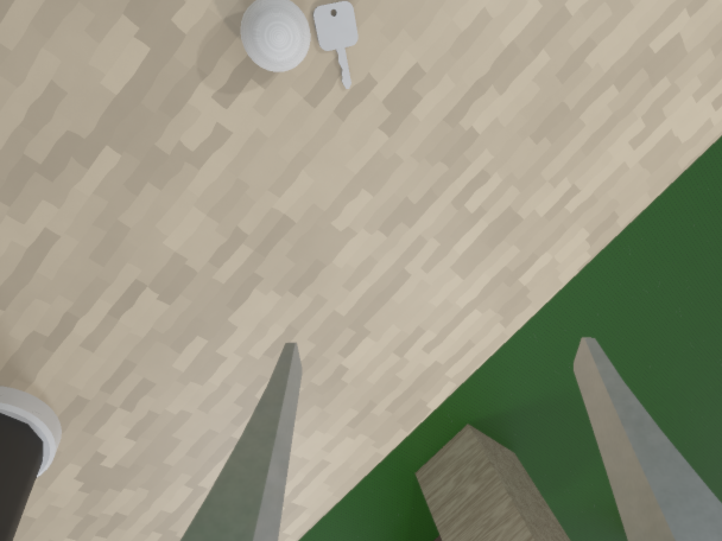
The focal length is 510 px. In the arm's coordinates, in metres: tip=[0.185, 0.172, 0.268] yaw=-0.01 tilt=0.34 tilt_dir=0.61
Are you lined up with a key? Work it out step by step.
Key: at (336, 32)
Spot straight below the gripper: (304, 132)
Offset right in the image ≈ 0.025 m
Offset up in the image ≈ 0.060 m
Image right, in the arm's axes = (cos(yaw), sin(yaw)) = (cos(-0.01), sin(-0.01)) = (1.000, -0.010)
Image up, in the arm's axes = (-sin(yaw), cos(yaw)) = (0.010, 1.000)
Move = offset right · image right + offset up · image up = 0.025 · (1.000, -0.010) + 0.060 · (0.010, 1.000) = (0.026, 0.060) m
New position = tip + move = (0.185, 0.172) + (0.026, 0.060) = (0.211, 0.232) m
Distance to move = √(0.026² + 0.060²) = 0.065 m
Lined up (within 0.02 m)? 0.065 ≥ 0.02, so no
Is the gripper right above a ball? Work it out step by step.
Ball: at (276, 34)
Spot straight below the gripper: (304, 132)
Offset right in the image ≈ -0.015 m
Offset up in the image ≈ 0.063 m
Image right, in the arm's axes = (cos(yaw), sin(yaw)) = (cos(-0.01), sin(-0.01)) = (1.000, -0.010)
Image up, in the arm's axes = (-sin(yaw), cos(yaw)) = (0.010, 1.000)
Move = offset right · image right + offset up · image up = -0.015 · (1.000, -0.010) + 0.063 · (0.010, 1.000) = (-0.014, 0.063) m
New position = tip + move = (0.185, 0.172) + (-0.014, 0.063) = (0.171, 0.235) m
Distance to move = √((-0.014)² + 0.063²) = 0.065 m
Lined up (within 0.02 m)? 0.065 ≥ 0.02, so no
